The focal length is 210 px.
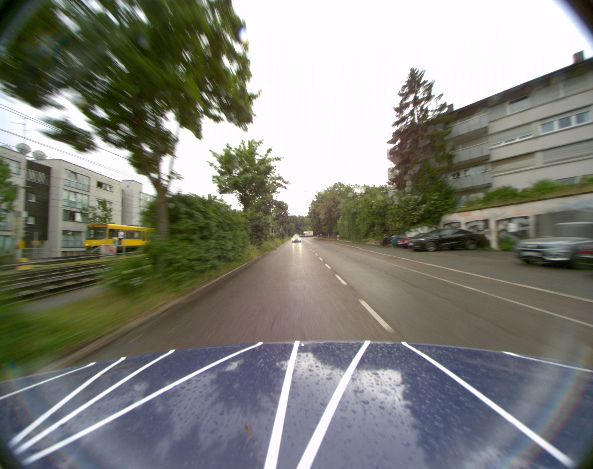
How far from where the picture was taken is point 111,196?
34152 mm

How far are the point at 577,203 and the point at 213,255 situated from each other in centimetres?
1707

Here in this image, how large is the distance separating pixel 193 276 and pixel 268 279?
2591 millimetres

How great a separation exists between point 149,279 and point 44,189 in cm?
3530

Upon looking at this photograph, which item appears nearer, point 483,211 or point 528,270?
point 528,270

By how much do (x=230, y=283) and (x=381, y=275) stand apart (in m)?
5.94

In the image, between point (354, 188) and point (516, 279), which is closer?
point (516, 279)

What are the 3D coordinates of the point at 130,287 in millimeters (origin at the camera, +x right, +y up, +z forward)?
(-3907, -1179, 4877)

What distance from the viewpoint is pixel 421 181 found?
20.4m

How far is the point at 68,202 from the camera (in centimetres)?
2777

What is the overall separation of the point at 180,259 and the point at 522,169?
1134 inches

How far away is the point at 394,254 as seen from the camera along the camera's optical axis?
15.6 meters

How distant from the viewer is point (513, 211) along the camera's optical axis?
43.0ft

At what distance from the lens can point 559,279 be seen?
6.75 m

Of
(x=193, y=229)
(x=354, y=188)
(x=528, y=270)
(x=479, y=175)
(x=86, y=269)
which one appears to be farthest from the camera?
(x=354, y=188)

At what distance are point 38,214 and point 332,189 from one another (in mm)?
50853

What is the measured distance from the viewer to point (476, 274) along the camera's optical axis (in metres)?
8.12

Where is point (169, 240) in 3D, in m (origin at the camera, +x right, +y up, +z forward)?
(-3.88, -0.10, 6.32)

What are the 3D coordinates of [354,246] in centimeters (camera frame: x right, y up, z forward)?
(653, -118, 2393)

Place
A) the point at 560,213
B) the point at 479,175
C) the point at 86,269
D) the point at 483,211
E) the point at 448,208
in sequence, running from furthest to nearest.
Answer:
the point at 479,175 > the point at 448,208 > the point at 483,211 > the point at 86,269 > the point at 560,213

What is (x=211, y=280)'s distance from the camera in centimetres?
742

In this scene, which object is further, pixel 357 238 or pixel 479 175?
pixel 357 238

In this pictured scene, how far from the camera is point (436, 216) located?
64.3 feet
